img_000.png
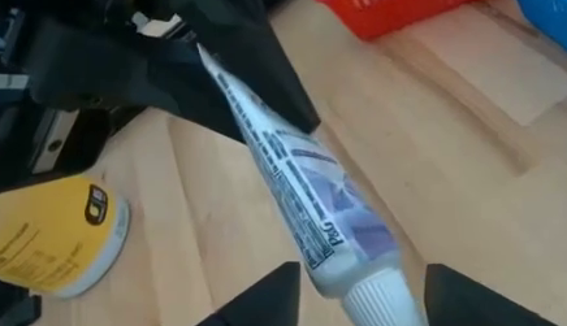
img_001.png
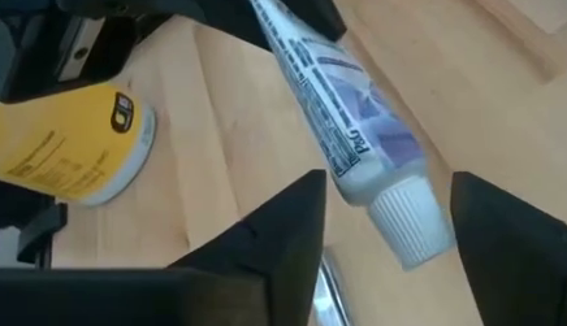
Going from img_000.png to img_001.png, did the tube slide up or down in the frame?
Up
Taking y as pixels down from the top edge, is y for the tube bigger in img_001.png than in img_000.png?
No
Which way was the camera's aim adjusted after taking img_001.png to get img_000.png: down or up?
Up
